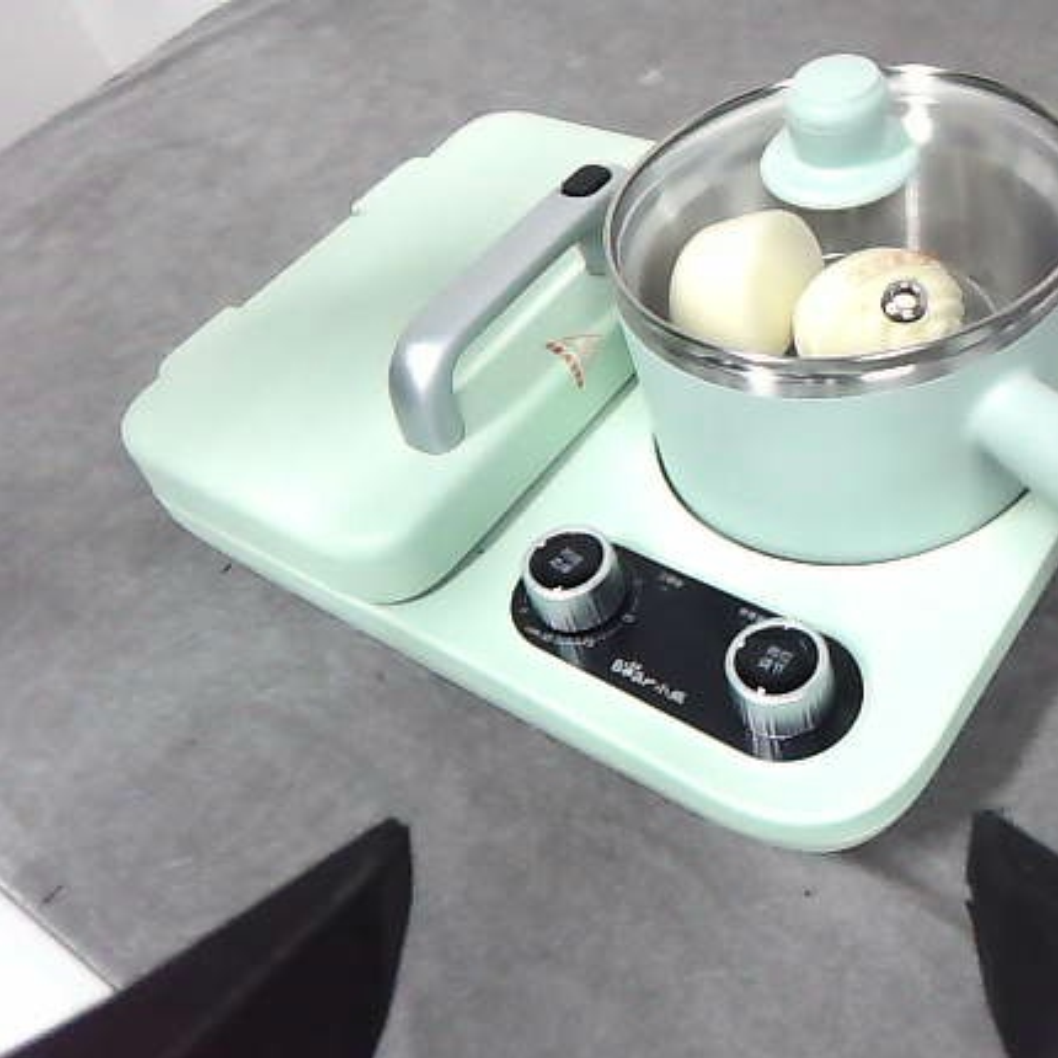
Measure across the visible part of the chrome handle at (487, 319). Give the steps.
Real size ≈ 13.0 cm
Endpoints: (400, 423), (617, 168)
Size in pixels = √((617 - 400)² + (423 - 168)²) = 335 px
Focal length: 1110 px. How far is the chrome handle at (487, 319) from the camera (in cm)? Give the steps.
Distance = focal length × real size / size in pixels = 1110 × 13.0 / 335 = 43.1 cm
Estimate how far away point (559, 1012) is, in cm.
35.9
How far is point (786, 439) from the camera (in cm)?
33.8
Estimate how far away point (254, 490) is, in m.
0.405
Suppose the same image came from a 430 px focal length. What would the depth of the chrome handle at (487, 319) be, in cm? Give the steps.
Distance = focal length × real size / size in pixels = 430 × 13.0 / 335 = 16.7 cm
